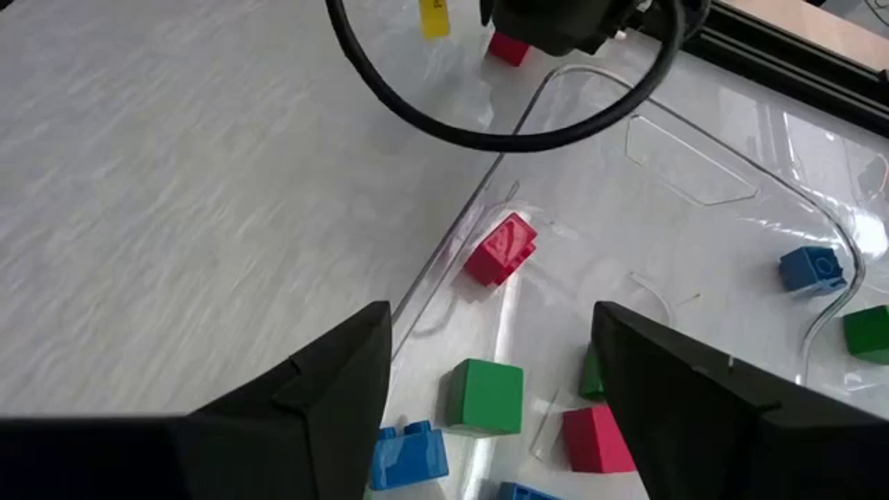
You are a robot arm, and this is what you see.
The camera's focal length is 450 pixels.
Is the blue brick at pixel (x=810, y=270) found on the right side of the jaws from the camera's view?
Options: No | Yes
Yes
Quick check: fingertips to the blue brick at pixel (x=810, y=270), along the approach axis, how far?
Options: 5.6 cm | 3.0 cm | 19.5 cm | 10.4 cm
19.5 cm
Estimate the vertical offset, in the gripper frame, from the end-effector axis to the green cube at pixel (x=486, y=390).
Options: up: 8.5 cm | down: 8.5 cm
down: 8.5 cm
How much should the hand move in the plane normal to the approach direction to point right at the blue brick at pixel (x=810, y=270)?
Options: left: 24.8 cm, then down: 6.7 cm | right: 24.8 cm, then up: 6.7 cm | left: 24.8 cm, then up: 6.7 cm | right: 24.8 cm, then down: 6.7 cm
right: 24.8 cm, then down: 6.7 cm
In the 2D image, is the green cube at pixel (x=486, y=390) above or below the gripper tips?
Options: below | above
below
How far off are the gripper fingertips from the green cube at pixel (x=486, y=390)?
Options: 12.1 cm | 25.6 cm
12.1 cm
